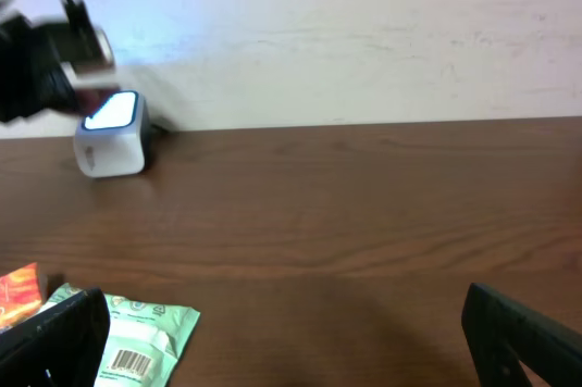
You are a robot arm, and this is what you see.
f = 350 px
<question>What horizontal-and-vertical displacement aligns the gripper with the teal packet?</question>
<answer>Left by 0.094 m / down by 0.125 m.</answer>
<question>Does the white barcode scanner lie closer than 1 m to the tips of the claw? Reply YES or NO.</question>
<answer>YES.</answer>
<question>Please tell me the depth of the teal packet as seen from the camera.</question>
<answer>0.253 m.</answer>
